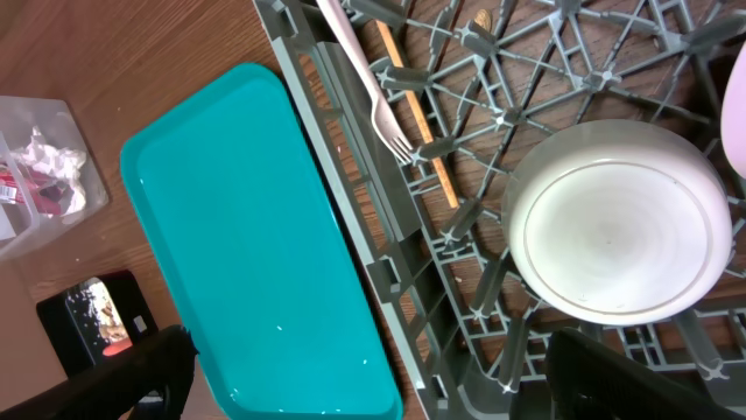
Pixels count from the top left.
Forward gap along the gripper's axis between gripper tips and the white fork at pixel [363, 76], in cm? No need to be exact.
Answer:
24
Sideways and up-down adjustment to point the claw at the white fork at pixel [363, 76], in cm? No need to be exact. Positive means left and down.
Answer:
[1, -4]
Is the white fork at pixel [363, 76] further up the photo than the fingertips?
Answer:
yes
